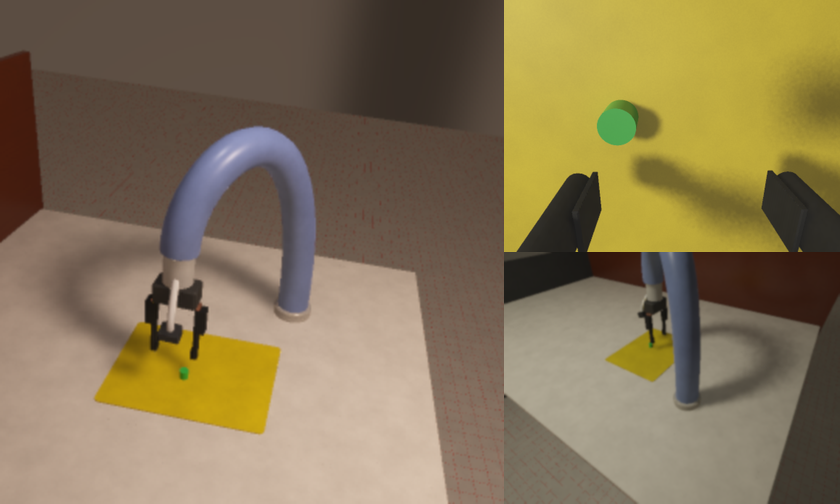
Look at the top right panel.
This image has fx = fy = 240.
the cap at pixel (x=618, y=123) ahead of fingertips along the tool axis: 2 centimetres.
